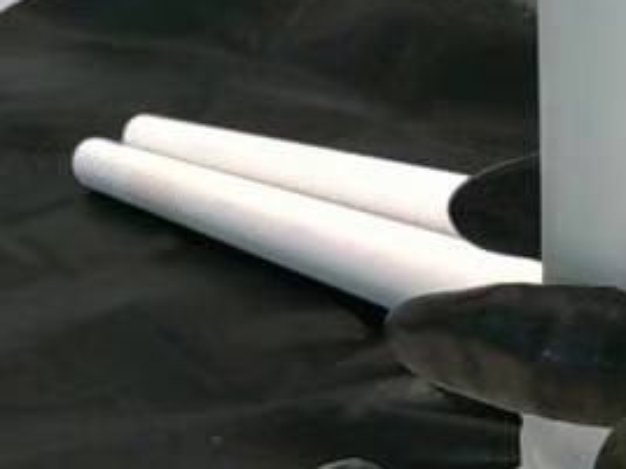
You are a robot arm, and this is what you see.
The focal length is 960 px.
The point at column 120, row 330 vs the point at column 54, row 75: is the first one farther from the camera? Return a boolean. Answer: false
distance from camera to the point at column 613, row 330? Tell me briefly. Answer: I'd estimate 0.160 meters.
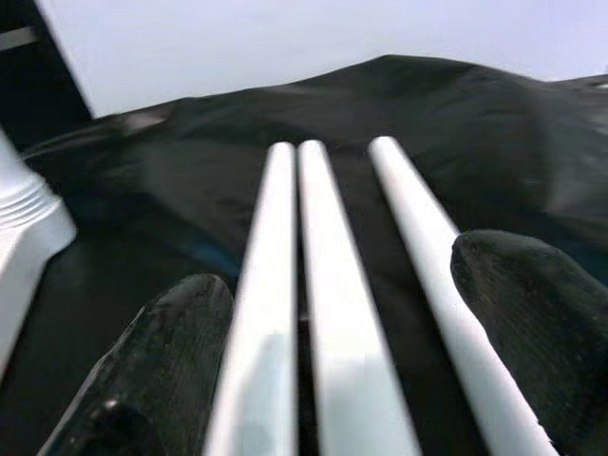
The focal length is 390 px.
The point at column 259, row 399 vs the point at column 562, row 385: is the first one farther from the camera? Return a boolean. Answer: true
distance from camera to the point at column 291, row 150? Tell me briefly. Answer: I'd estimate 0.302 meters.
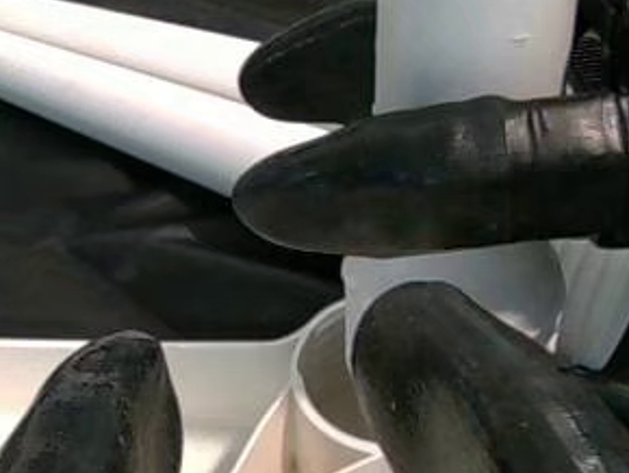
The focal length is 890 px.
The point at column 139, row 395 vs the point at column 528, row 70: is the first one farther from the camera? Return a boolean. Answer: false
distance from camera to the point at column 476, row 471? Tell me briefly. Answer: I'd estimate 0.074 meters.
